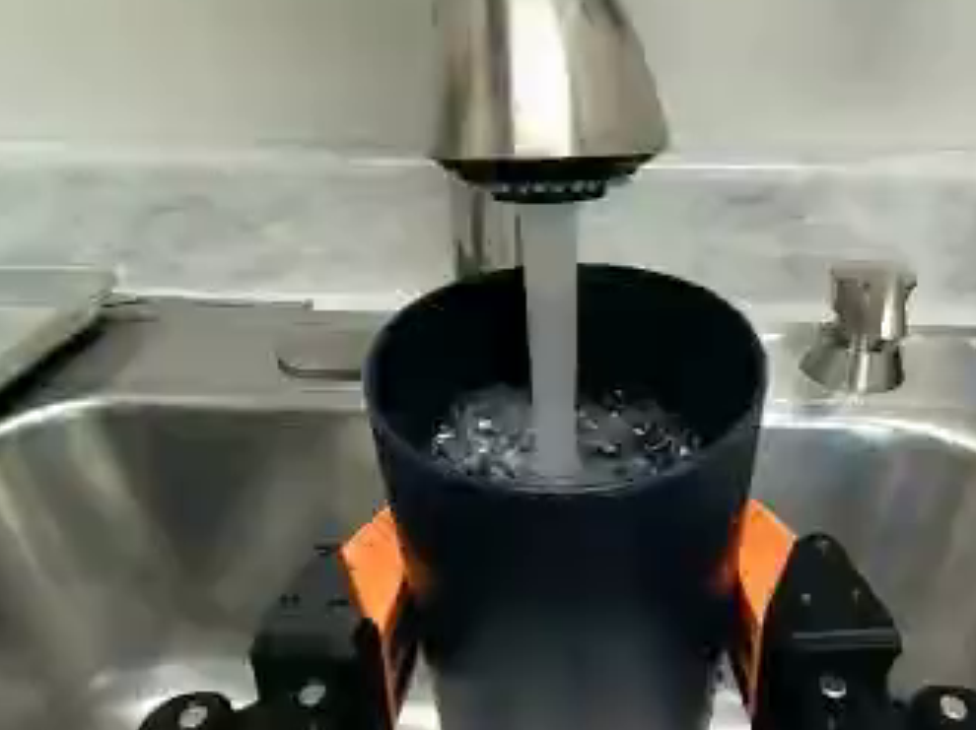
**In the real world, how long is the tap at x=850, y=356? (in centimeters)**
~6.8 cm

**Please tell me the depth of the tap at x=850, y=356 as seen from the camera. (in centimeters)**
~37.7 cm

